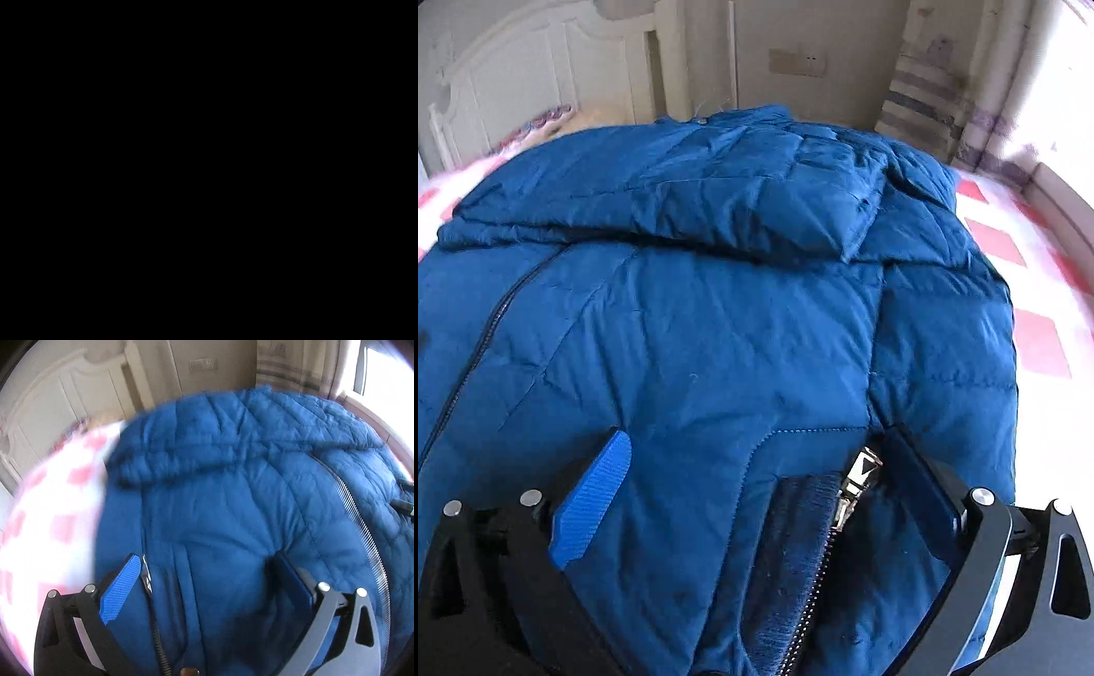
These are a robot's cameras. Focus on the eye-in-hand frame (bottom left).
the point at column 156, row 525 z distance from camera:
0.123 meters
the point at column 228, row 415 z distance from camera:
0.173 meters
the point at column 301, row 553 z distance from camera:
0.096 meters
the point at column 301, row 430 z distance from camera:
0.145 meters
